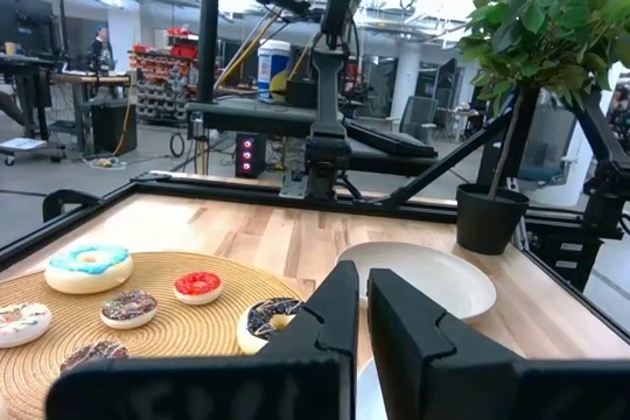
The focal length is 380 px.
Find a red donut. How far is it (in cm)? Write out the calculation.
Location: (197, 287)
Opposite edges: (174, 288), (222, 288)
Size in the image = 222 - 174 = 48 px
Real size ≈ 5.3 cm
Depth = focal length * real size / size in the image = 380 * 5.3 / 48 = 42.0 cm
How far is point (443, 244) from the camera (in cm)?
74.1
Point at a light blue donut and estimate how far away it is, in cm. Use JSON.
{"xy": [63, 261], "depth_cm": 42.7}
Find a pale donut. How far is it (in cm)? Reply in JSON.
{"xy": [86, 270], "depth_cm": 42.0}
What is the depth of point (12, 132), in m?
4.163
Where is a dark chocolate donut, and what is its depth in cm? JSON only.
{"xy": [278, 305], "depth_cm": 37.6}
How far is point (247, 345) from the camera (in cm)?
32.9
